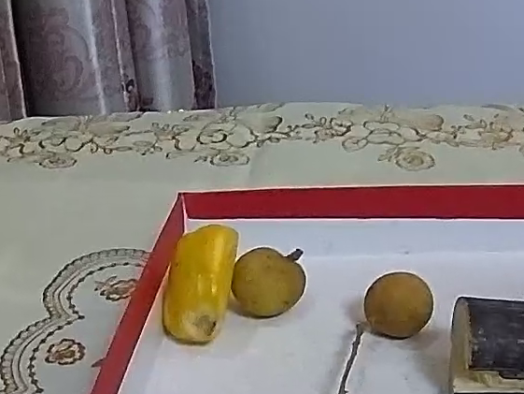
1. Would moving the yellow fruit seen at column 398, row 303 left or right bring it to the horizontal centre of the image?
Left
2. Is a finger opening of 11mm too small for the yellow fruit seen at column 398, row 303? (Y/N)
Y
